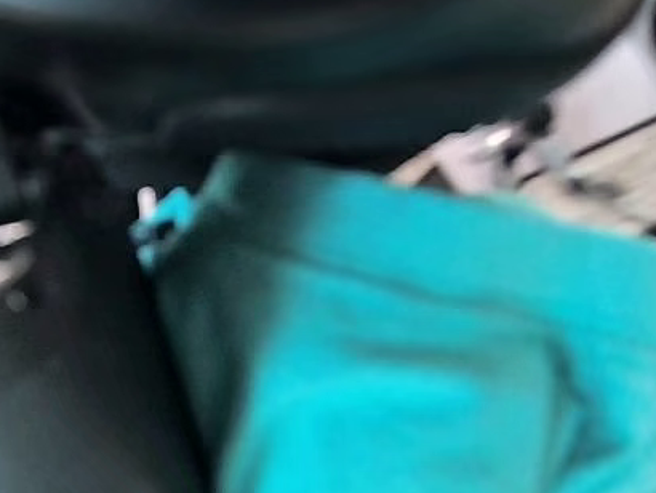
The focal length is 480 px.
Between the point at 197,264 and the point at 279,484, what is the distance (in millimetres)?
35

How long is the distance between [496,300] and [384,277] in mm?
16

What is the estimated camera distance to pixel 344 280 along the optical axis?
0.228ft

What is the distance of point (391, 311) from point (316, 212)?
0.058 feet

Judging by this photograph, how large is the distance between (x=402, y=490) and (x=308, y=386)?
0.066 ft

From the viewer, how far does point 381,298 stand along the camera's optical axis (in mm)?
70

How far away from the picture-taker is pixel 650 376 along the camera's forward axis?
0.247ft

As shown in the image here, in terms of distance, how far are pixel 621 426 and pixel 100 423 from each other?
74 mm

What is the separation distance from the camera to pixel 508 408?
0.070m

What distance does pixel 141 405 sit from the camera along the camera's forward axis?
0.058 meters

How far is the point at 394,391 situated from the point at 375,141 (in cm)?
3.4

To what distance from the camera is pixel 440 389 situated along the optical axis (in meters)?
0.069

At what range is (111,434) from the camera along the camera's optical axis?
0.056m

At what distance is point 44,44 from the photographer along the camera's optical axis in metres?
0.049

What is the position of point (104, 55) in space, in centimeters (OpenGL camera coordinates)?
(-2.4, 2.0, -5.0)

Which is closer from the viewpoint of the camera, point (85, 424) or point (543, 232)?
point (85, 424)

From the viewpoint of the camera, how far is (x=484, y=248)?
2.87 inches

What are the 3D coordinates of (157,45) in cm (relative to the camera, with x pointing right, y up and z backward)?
(-1.8, 2.1, -5.1)

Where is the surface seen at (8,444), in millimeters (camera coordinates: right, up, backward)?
(-39, -24, -52)
